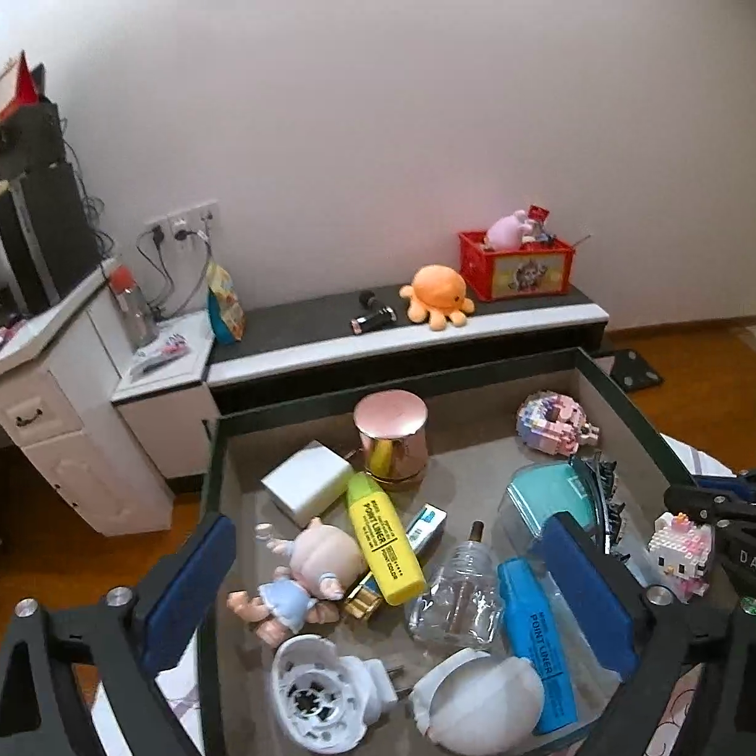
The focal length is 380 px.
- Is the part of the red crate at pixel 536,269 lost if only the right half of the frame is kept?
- no
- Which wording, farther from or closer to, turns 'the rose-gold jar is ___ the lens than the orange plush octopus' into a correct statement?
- closer to
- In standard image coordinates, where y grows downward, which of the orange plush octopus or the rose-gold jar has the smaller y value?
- the orange plush octopus
